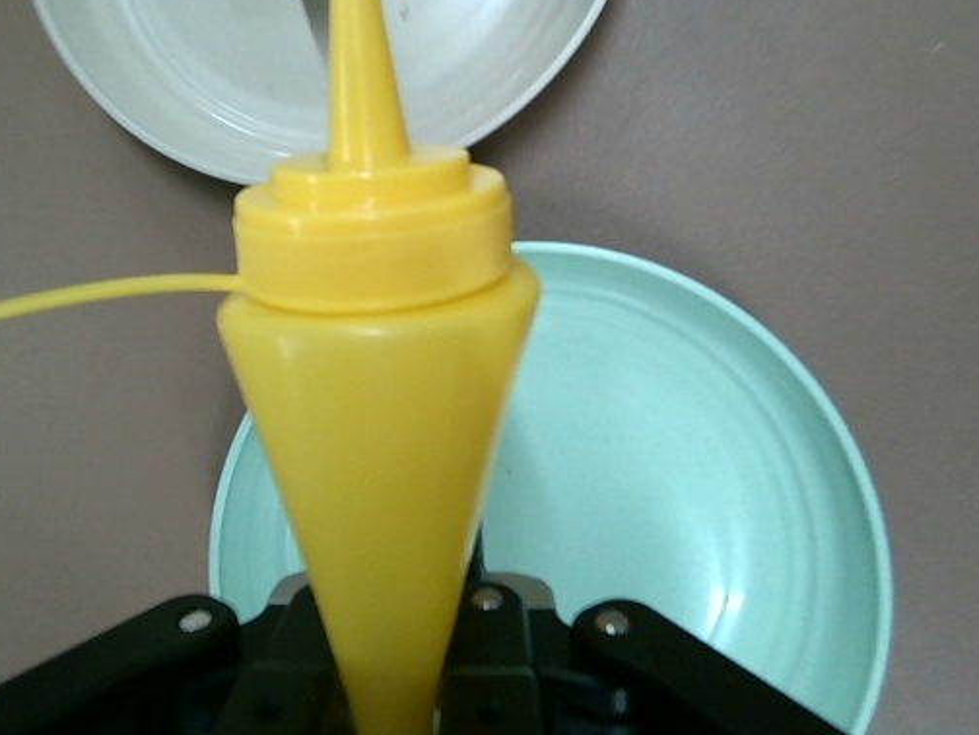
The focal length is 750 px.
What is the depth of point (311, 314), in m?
0.083
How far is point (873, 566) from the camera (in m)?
0.205
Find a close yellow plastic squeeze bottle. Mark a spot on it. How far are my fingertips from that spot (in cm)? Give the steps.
Where the fingertips would meet: pixel (429, 545), depth ≈ 16.4 cm
Close yellow plastic squeeze bottle: pixel (377, 321), depth ≈ 8.0 cm
Ahead = object depth − fingertip depth = 8.0 − 16.4 = -8.4 cm
Right of the fingertips ≈ 0.0 cm
Down from the fingertips ≈ -5.4 cm
Distance = √(ahead² + right² + down²) = √((-8.4)² + 0.0² + (-5.4)²) = 10.0 cm
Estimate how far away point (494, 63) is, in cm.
23.9
